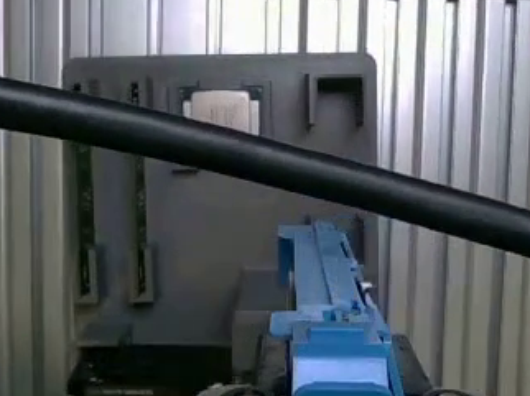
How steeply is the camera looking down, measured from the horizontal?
85°
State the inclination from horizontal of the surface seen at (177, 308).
6°
